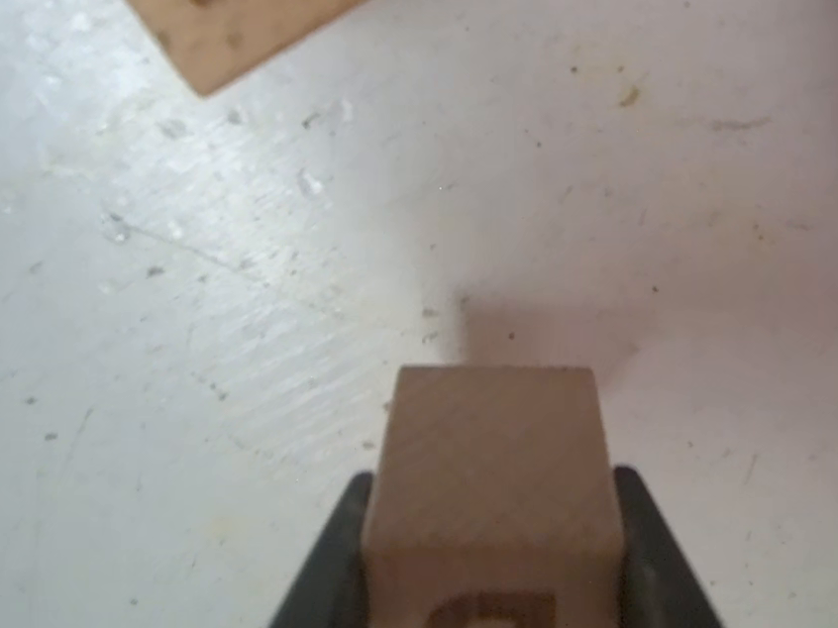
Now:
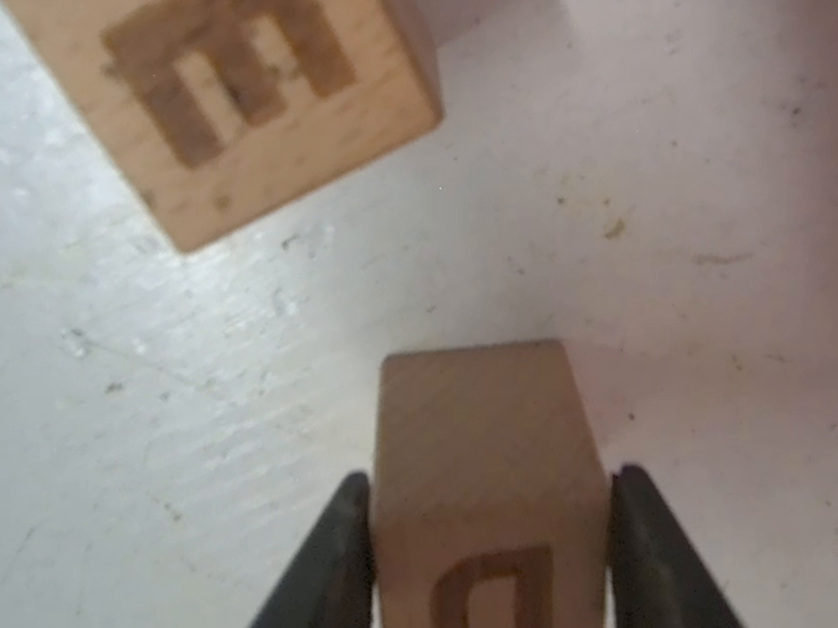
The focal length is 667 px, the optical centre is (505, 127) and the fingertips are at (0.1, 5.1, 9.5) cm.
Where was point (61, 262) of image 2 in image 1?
[96, 149]
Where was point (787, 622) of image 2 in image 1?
[818, 494]
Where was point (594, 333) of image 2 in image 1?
[613, 205]
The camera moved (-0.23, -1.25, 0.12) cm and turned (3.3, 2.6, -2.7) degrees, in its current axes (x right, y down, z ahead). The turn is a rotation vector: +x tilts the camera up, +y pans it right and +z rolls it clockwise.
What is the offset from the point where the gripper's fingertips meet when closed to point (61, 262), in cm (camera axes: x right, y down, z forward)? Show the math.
In image 1: (96, 149)
Lens distortion: small
Without the rotation = (96, 149) rotated by (-3.3, -2.6, 2.7) degrees = (50, 168)
Shift in y = 168 − 262 = -94 px
Pixels from centre = 168 − 127 = 41 px
Depth = (focal length × move down − pixels from centre × move ahead) ÷ shift = (667 × (-1.25) − 41 × 0.12) ÷ (-94) = (-833.75 − 4.92) ÷ (-94) = -838.67 ÷ (-94) = 8.9 cm
Right of the camera = (x − centre x) × depth ÷ focal length = (61 − 505) × 8.9 ÷ 667 = -5.9 cm
Down from the camera = (y − centre y) × depth ÷ focal length = (262 − 127) × 8.9 ÷ 667 = 1.8 cm
From the fingertips = (right, down, depth) − fingertips = (-5.9, 1.8, 8.9) − (0.1, 5.1, 9.5) = (-6.0, -3.3, -0.6) cm
Between the fingers? no
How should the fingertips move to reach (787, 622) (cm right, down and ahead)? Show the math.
In image 1: (818, 494)
Lens distortion: small, but non-square pixels can throw off triangulation
Depth ≈ 13.9 cm
Right of the camera ≈ 5.9 cm
Down from the camera ≈ 9.6 cm
From the fingertips = (right, down, depth) − fingertips = (5.9, 9.6, 13.9) − (0.1, 5.1, 9.5) = (5.8, 4.5, 4.4) cm
Between the fingers? no
